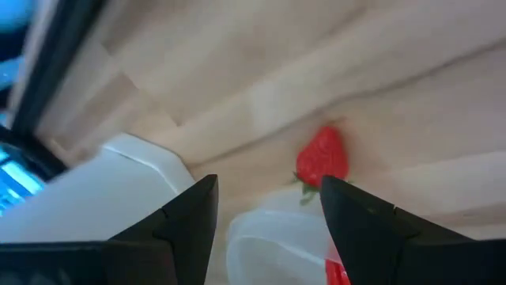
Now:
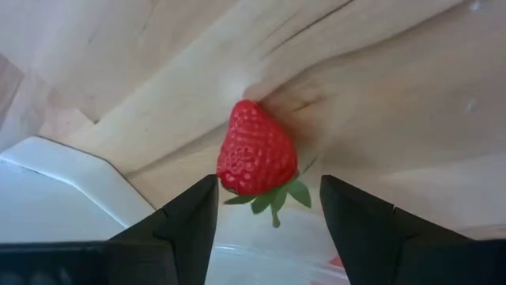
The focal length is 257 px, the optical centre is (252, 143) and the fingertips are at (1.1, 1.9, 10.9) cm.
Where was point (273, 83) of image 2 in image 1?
[318, 106]
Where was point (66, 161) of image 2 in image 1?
[150, 152]
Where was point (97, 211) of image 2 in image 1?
[167, 189]
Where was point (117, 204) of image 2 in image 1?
[180, 185]
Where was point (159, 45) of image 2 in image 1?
[244, 76]
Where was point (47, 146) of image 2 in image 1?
[135, 141]
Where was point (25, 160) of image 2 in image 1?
[122, 149]
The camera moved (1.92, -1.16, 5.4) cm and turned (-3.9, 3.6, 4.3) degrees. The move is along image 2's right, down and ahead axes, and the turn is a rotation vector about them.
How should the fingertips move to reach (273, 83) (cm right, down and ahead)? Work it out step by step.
Same point in image 1: (318, 106)
Lens distortion: small
Corrected for the turn = (318, 106) rotated by (3.9, -3.6, -4.3) degrees = (298, 84)
Parallax in x = 298 - 273 = 25 px
Pixels from centre = 298 - 252 = 46 px
Depth = (focal length * move right - pixels from centre * move ahead) / parallax = (257 * 1.92 - 46 * 5.4) / 25 = (493.44 - 248.4) / 25 = 245.04 / 25 = 9.8 cm
Right of the camera = (x - centre x) * depth / focal length = (273 - 252) * 9.8 / 257 = 0.8 cm
Down from the camera = (y - centre y) * depth / focal length = (83 - 143) * 9.8 / 257 = -2.3 cm
From the fingertips = (right, down, depth) - fingertips = (0.8, -2.3, 9.8) - (1.1, 1.9, 10.9) = (-0.3, -4.2, -1.1) cm
Between the fingers? no
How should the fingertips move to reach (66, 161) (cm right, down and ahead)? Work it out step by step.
Same point in image 1: (150, 152)
Lens distortion: small
Corrected for the turn = (150, 152) rotated by (3.9, -3.6, -4.3) degrees = (131, 143)
Parallax in x = 131 - 66 = 65 px
Pixels from centre = 131 - 252 = -121 px
Depth = (focal length * move right - pixels from centre * move ahead) / parallax = (257 * 1.92 - (-121) * 5.4) / 65 = (493.44 - (-653.4)) / 65 = 1146.84 / 65 = 17.6 cm
Right of the camera = (x - centre x) * depth / focal length = (66 - 252) * 17.6 / 257 = -12.7 cm
Down from the camera = (y - centre y) * depth / focal length = (161 - 143) * 17.6 / 257 = 1.2 cm
From the fingertips = (right, down, depth) - fingertips = (-12.7, 1.2, 17.6) - (1.1, 1.9, 10.9) = (-13.8, -0.7, 6.7) cm
Between the fingers? no
